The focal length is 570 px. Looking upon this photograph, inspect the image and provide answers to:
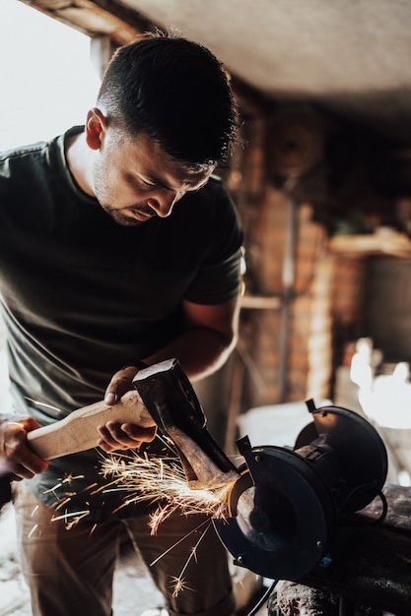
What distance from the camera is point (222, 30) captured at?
9.73 feet

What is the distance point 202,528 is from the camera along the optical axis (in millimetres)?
1491

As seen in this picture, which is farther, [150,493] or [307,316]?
[307,316]

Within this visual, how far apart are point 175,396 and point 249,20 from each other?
2.39m

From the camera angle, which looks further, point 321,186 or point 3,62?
point 321,186

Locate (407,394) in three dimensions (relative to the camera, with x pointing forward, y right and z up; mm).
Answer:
(2709, 957, -408)

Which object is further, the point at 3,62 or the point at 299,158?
the point at 299,158

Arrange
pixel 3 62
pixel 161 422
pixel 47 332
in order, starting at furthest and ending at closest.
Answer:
pixel 3 62, pixel 47 332, pixel 161 422

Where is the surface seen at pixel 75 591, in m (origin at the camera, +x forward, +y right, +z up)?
(1.43, -0.33, -0.71)

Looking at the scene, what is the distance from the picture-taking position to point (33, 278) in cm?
134

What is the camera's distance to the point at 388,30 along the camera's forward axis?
9.53ft

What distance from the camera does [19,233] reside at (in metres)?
1.31

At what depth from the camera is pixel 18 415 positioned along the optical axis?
1363 millimetres

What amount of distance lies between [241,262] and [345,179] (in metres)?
3.43

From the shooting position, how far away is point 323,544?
100 cm

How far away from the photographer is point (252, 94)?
156 inches

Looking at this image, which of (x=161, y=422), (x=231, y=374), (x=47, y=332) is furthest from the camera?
(x=231, y=374)

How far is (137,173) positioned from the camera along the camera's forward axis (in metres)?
1.18

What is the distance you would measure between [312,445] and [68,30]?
2.08m

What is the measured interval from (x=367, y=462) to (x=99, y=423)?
1.98ft

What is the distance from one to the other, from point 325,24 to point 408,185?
9.02 ft

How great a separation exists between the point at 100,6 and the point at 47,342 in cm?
167

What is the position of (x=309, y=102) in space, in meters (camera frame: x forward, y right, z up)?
(4.21, 0.77, 1.51)
